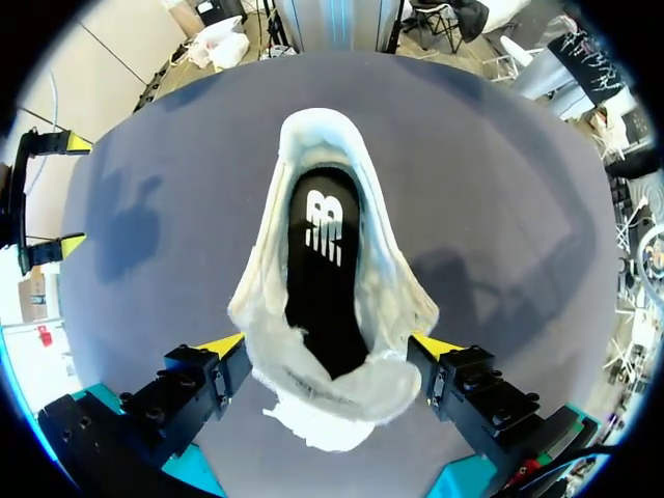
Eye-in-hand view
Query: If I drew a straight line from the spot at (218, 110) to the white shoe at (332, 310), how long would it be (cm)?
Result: Approximately 30.6 cm.
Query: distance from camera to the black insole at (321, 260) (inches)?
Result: The depth is 6.9 in.
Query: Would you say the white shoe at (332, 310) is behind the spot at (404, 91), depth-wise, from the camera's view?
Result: no
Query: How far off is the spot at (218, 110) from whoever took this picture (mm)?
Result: Its depth is about 235 mm.
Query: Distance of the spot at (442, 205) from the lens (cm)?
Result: Somewhere near 20.9 cm.
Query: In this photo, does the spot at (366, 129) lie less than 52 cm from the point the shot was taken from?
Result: yes
